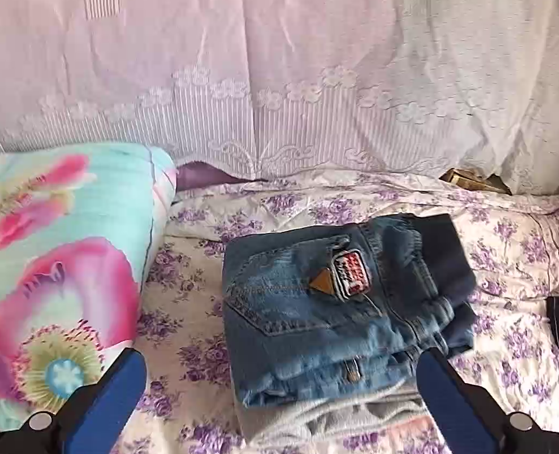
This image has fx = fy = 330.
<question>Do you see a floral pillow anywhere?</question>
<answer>yes</answer>
